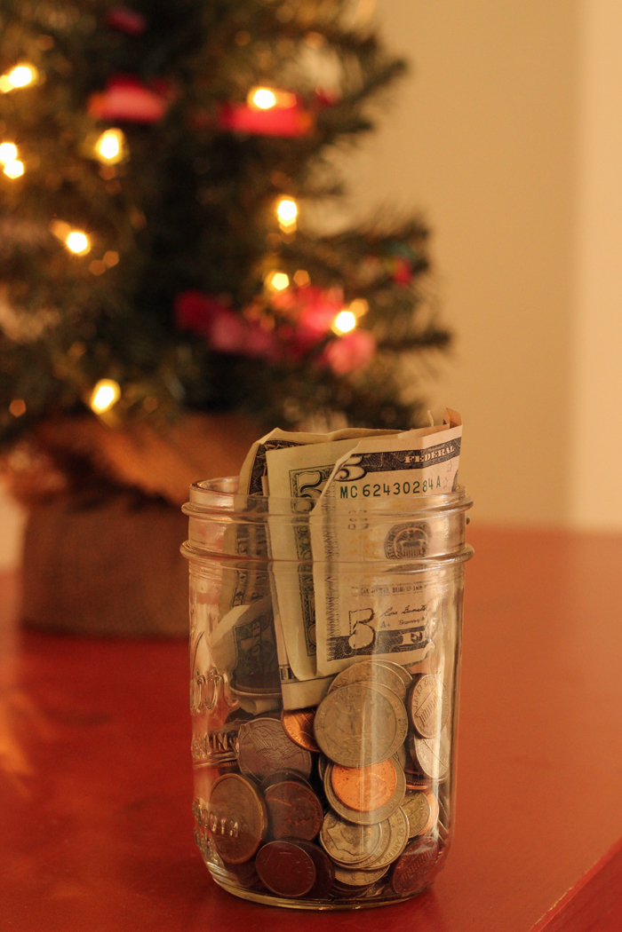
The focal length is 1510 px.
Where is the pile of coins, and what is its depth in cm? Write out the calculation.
Location: (333, 793)
Opposite edges: (210, 864), (449, 723)
Span in the image = sqrt((449 - 210)**2 + (864 - 723)**2) = 277 px
Physical span ~ 7.6 cm
Distance = focal length * physical span / span in the image = 1510 * 7.6 / 277 = 41.4 cm
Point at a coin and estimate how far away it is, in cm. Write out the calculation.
Location: (236, 818)
Opposite edges: (232, 774), (240, 863)
Span in the image = sqrt((240 - 232)**2 + (863 - 774)**2) = 89 px
Physical span ~ 2.5 cm
Distance = focal length * physical span / span in the image = 1510 * 2.5 / 89 = 42.4 cm
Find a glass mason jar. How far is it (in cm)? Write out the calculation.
Location: (323, 694)
Opposite edges: (313, 501), (327, 907)
Span in the image = sqrt((327 - 313)**2 + (907 - 501)**2) = 406 px
Physical span ~ 11.2 cm
Distance = focal length * physical span / span in the image = 1510 * 11.2 / 406 = 41.7 cm
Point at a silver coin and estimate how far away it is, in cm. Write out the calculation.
Location: (360, 724)
Opposite edges: (315, 733), (406, 714)
Span in the image = sqrt((406 - 315)**2 + (733 - 714)**2) = 93 px
Physical span ~ 2.5 cm
Distance = focal length * physical span / span in the image = 1510 * 2.5 / 93 = 40.6 cm
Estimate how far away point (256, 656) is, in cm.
41.6
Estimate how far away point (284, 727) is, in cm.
40.7
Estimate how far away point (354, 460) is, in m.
0.410
